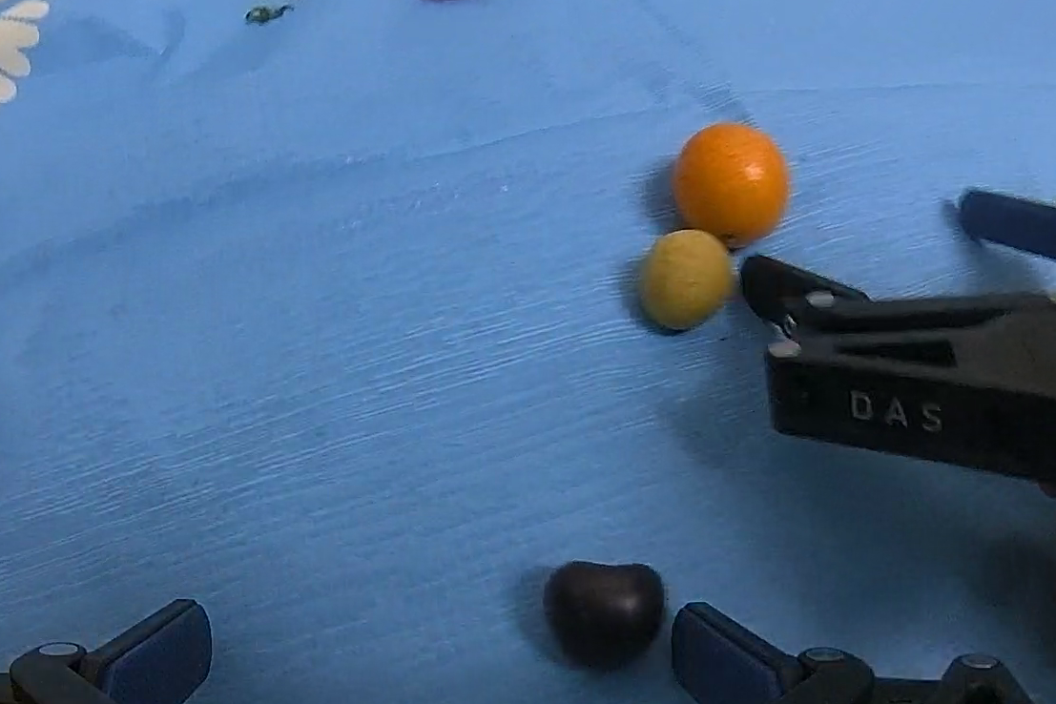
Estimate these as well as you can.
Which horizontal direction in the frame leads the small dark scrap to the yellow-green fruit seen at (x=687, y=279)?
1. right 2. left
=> 1
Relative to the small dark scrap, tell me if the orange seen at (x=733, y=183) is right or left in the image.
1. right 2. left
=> 1
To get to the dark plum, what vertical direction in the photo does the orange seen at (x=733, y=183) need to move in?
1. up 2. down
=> 2
